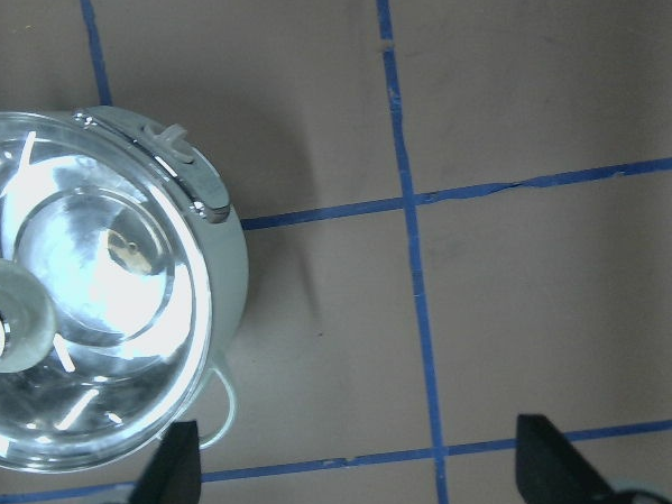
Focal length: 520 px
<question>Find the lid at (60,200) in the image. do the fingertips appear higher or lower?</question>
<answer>Lower</answer>
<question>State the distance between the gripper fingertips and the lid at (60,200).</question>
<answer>Roughly 34.4 centimeters</answer>
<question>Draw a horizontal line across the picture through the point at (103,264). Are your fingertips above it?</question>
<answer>No</answer>
